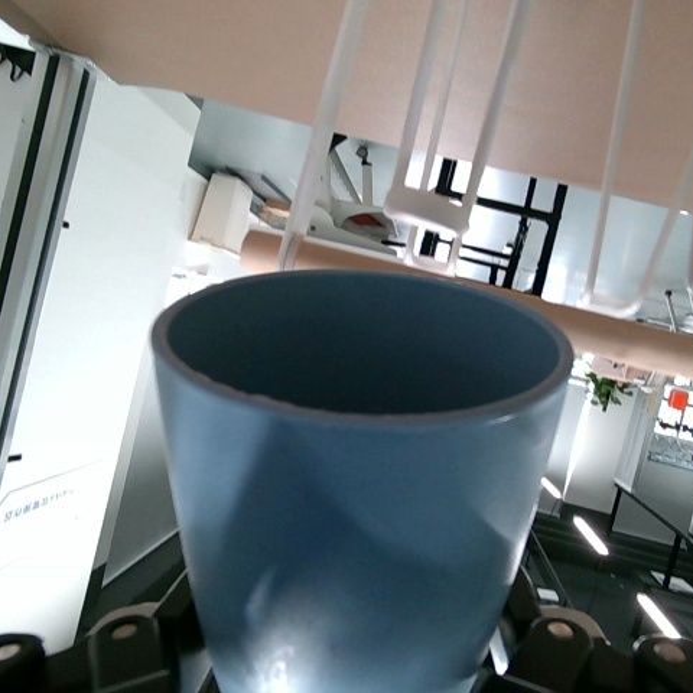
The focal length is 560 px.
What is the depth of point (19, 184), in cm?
54.3
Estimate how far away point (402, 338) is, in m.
0.13
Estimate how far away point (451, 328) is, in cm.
12.4
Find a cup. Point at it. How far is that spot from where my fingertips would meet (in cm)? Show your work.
Where the fingertips would meet: at (360, 564), depth ≈ 16.4 cm
Cup: at (360, 419), depth ≈ 7.3 cm
Ahead = object depth − fingertip depth = 7.3 − 16.4 = -9.1 cm
Right of the fingertips ≈ 0.6 cm
Down from the fingertips ≈ -5.4 cm
Total distance = √(ahead² + right² + down²) = √((-9.1)² + 0.6² + (-5.4)²) = 10.6 cm
